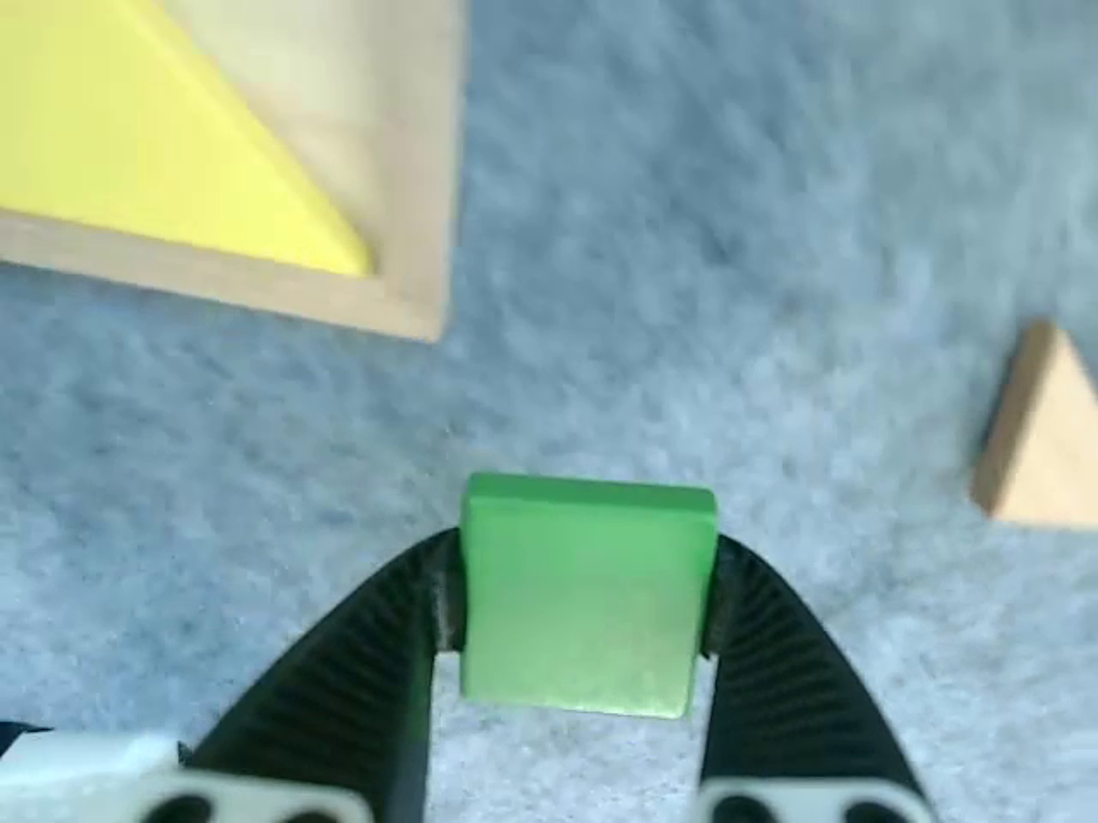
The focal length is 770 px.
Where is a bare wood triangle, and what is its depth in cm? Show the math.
Location: (1042, 434)
Edges: (1033, 321), (1033, 525)
Span in pixels = 525 - 321 = 204 px
Real span ≈ 3.7 cm
Depth = focal length * real span / span in pixels = 770 * 3.7 / 204 = 14.0 cm
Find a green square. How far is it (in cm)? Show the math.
Location: (587, 549)
Edges: (436, 585), (709, 604)
Span in pixels = sqrt((709 - 436)^2 + (604 - 585)^2) = 274 px
Real span ≈ 3.9 cm
Depth = focal length * real span / span in pixels = 770 * 3.9 / 274 = 11.0 cm
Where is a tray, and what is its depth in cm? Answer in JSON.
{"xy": [426, 155], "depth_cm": 11.9}
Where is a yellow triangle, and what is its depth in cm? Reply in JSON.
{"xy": [156, 139], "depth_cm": 12.2}
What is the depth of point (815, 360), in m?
0.136
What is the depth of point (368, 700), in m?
0.088
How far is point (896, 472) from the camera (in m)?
0.146
